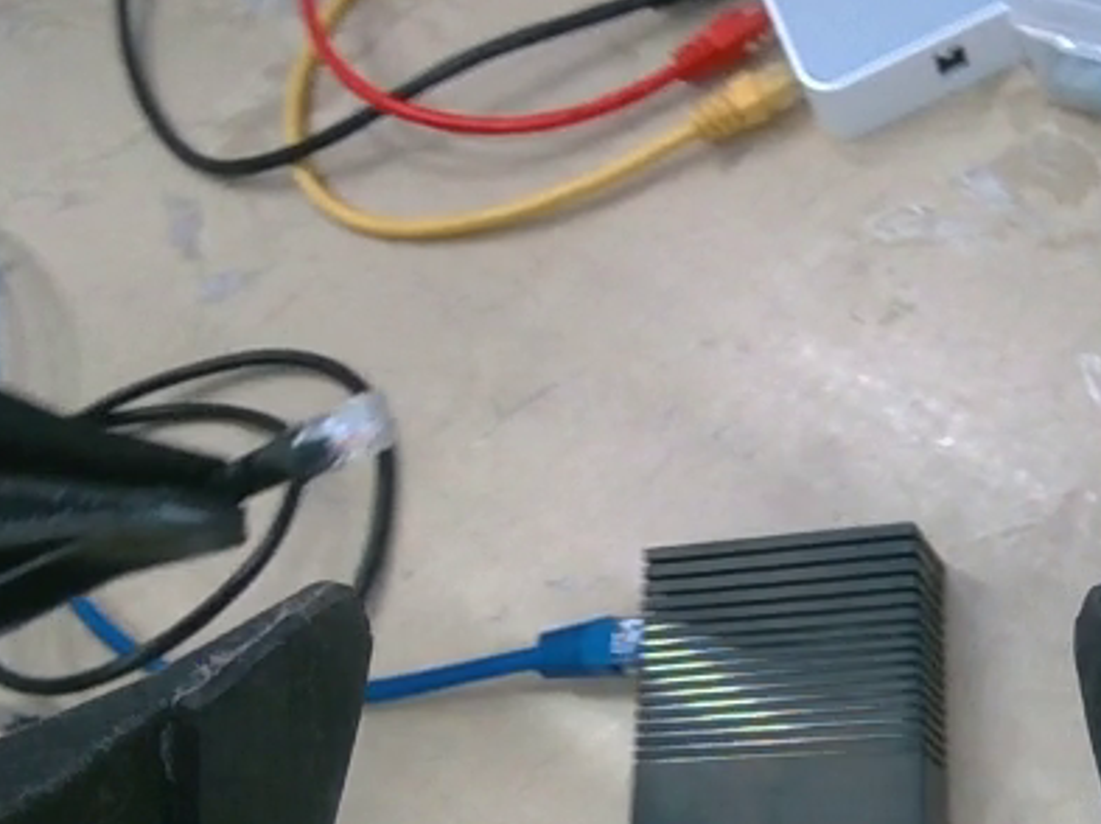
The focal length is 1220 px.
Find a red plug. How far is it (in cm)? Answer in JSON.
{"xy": [732, 35], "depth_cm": 36.7}
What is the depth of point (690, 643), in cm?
27.5
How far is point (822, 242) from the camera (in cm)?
34.1
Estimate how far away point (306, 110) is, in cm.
44.6
